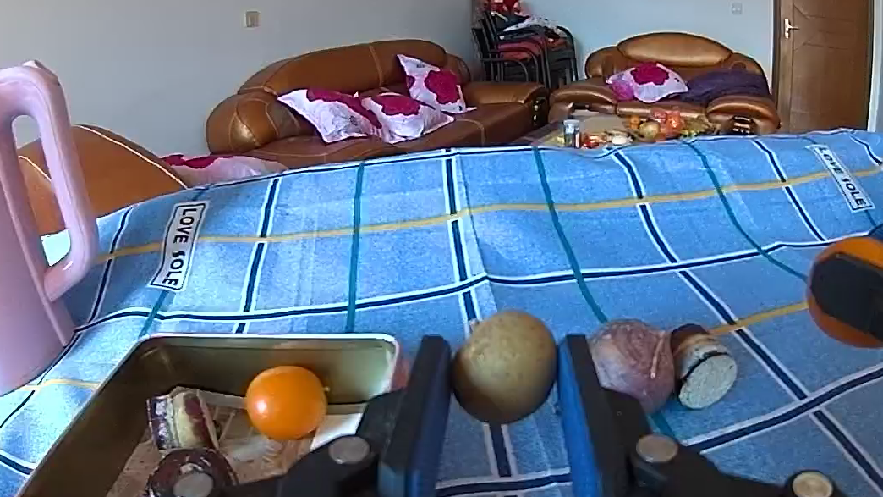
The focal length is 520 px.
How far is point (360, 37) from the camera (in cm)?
317.2
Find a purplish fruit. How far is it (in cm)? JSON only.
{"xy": [633, 374], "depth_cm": 20.9}
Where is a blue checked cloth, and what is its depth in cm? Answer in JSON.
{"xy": [603, 251], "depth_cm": 37.3}
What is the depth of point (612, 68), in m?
3.722
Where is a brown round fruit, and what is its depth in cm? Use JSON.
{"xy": [506, 376], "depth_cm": 11.0}
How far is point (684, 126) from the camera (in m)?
2.094
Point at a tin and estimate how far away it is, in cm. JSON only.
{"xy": [121, 404], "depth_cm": 19.2}
